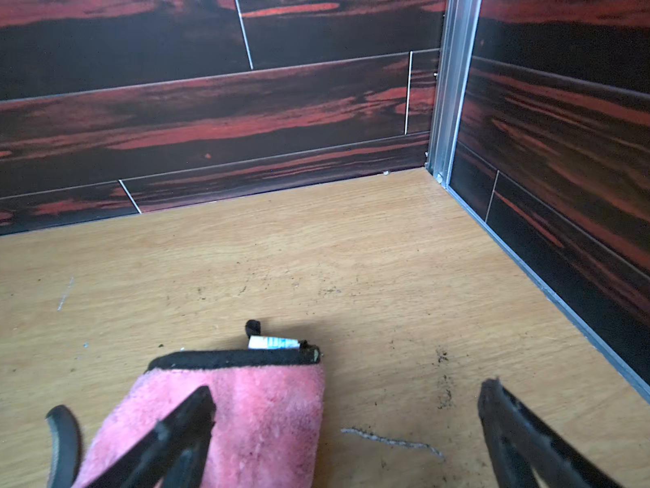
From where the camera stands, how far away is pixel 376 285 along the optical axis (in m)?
0.271

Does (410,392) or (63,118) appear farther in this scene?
(63,118)

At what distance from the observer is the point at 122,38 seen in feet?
1.143

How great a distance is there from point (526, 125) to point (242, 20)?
0.362m

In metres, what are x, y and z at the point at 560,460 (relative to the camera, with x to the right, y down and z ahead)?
(0.053, 0.045, 0.058)

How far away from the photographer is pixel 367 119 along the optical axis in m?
0.435

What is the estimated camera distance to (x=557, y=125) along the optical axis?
0.258 m

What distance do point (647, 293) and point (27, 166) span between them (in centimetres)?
73.3

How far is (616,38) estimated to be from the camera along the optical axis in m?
0.201

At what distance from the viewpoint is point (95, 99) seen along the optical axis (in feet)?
1.251

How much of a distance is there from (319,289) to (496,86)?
32.2cm

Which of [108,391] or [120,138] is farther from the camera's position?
[120,138]

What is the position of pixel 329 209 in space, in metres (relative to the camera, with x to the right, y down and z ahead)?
(0.008, -0.045, 0.387)

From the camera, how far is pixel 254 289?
11.27 inches

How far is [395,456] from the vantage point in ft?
0.546

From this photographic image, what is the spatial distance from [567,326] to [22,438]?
42.0cm

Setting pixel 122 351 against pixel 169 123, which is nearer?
pixel 122 351

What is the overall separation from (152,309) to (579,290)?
1.395 ft

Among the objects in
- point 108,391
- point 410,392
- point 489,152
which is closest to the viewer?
point 410,392

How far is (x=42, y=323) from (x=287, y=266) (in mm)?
244

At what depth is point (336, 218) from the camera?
0.372 m

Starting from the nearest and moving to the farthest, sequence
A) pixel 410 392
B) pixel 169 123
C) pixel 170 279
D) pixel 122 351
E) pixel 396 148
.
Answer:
pixel 410 392 → pixel 122 351 → pixel 170 279 → pixel 169 123 → pixel 396 148

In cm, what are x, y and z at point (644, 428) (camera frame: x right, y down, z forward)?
(20.1, 10.8, 16.1)
